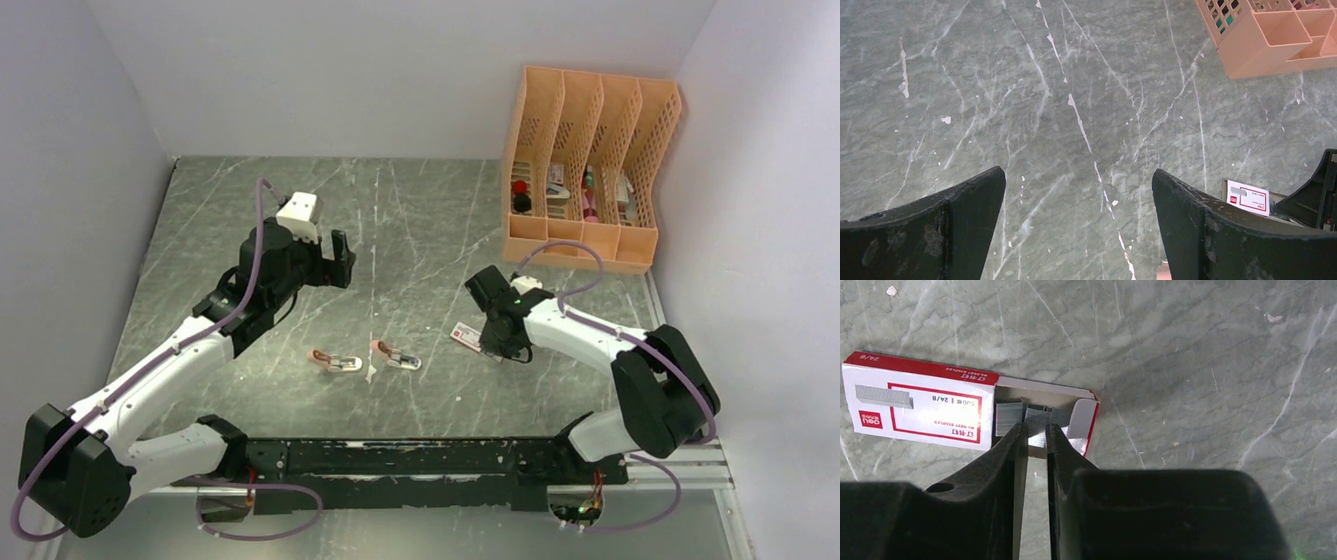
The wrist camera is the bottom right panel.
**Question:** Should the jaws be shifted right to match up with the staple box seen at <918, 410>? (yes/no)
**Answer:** No.

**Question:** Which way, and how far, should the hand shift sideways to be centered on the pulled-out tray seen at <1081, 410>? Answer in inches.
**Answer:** Right 0.8 in.

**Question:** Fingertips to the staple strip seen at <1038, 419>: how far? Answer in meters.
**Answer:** 0.006 m.

